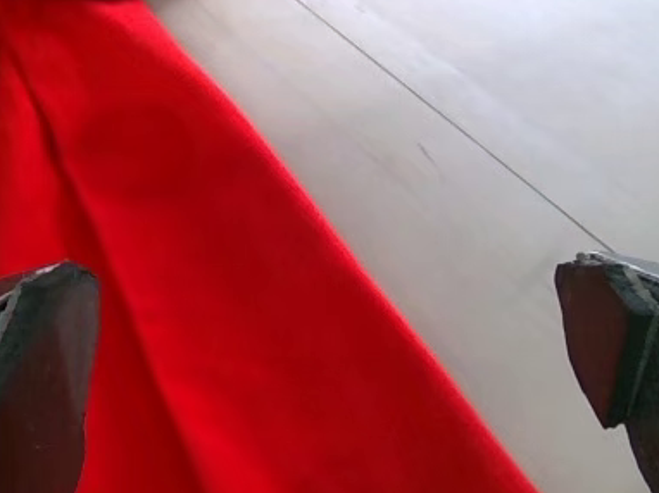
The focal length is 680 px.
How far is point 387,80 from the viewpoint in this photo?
0.833ft

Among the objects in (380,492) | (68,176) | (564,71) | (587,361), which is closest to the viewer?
(587,361)

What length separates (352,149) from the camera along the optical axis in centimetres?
22.9

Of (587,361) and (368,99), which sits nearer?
(587,361)

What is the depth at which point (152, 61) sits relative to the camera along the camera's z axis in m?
0.22

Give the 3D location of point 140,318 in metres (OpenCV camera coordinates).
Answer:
(-0.048, 0.018, 0.167)

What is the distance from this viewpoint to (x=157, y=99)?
0.21 m

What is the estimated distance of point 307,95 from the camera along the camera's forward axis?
245 millimetres

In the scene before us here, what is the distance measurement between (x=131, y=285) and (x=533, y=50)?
0.19 meters

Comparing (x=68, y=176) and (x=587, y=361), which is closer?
(x=587, y=361)

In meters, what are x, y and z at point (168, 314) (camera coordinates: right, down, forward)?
(-0.041, 0.017, 0.170)

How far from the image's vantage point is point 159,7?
0.27 metres

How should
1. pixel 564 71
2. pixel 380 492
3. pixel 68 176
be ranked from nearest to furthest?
pixel 380 492 < pixel 68 176 < pixel 564 71

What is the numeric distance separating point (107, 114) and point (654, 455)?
7.08 inches

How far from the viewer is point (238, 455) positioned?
0.483ft

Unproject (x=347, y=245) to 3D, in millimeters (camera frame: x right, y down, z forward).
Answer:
(5, 0, 201)

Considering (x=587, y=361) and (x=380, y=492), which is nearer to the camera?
(x=587, y=361)

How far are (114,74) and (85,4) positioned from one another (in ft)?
0.16

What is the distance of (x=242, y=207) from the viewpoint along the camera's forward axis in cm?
19.1

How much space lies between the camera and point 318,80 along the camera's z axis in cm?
25.0

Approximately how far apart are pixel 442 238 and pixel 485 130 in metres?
0.06

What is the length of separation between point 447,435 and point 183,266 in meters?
0.08

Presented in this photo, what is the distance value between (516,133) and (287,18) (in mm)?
105
